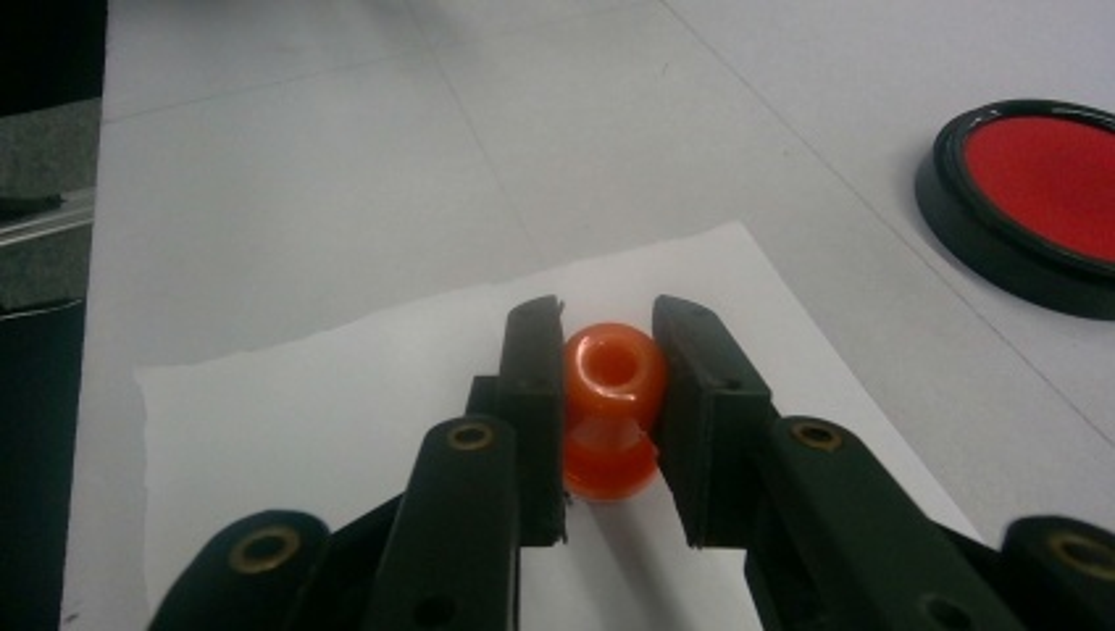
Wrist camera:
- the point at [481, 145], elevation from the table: 0.000 meters
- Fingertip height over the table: 0.017 meters
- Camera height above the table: 0.113 meters
